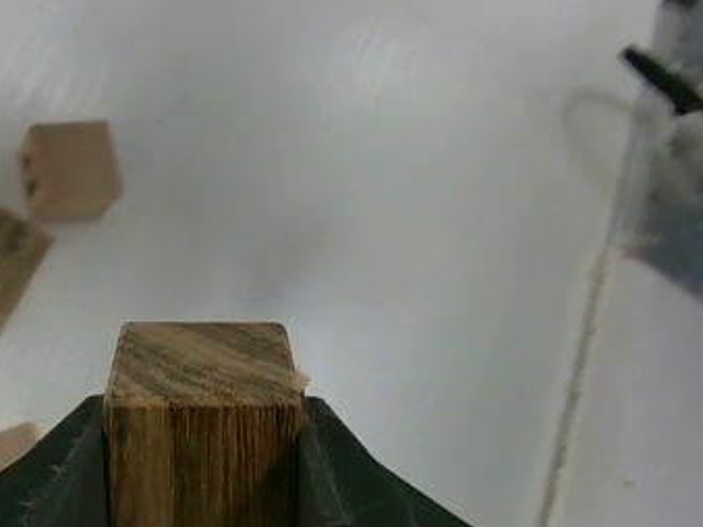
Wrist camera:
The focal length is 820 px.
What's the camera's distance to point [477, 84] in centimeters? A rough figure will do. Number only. 45
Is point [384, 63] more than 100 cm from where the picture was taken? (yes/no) no
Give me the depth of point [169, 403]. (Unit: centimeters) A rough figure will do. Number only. 12
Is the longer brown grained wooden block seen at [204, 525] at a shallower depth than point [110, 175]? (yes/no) yes
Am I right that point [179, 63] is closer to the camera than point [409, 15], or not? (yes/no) yes
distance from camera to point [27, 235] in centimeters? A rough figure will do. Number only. 25
